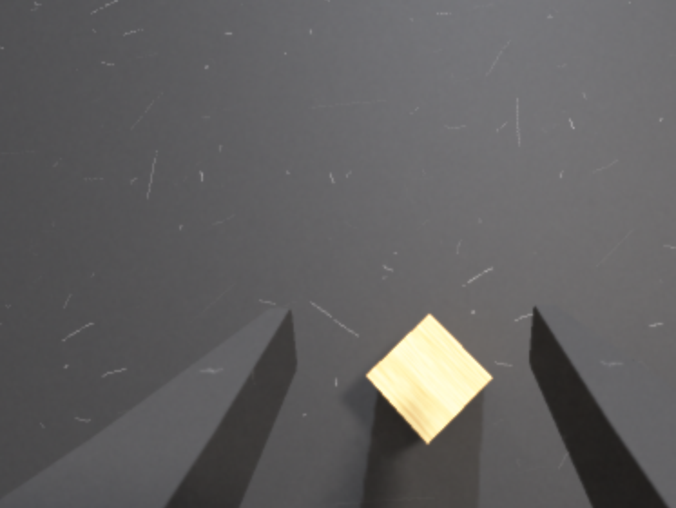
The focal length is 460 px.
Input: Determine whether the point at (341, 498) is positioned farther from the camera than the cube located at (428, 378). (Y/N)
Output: Y.
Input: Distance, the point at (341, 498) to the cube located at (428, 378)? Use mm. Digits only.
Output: 75
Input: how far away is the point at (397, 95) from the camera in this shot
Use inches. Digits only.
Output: 10.3
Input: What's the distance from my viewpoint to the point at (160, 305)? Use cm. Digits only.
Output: 25.8
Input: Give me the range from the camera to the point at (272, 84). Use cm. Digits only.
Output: 28.2
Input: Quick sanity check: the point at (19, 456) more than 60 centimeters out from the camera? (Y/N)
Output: N.
